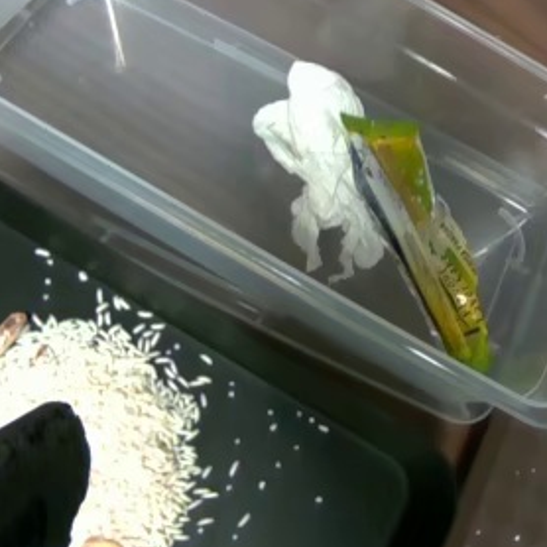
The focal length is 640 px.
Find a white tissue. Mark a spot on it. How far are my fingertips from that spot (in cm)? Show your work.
Where the fingertips would meet: at (360, 434), depth: about 9.5 cm
White tissue: at (298, 128), depth: about 31.2 cm
Ahead = object depth - fingertip depth = 31.2 - 9.5 = 21.7 cm
Right of the fingertips: about -3.2 cm
Down from the fingertips: about -7.2 cm
Straight-line distance = sqrt(ahead^2 + right^2 + down^2) = sqrt(21.7^2 + (-3.2)^2 + (-7.2)^2) = 23.1 cm
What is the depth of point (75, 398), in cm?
28.2
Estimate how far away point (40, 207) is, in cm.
29.5
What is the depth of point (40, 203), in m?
0.297
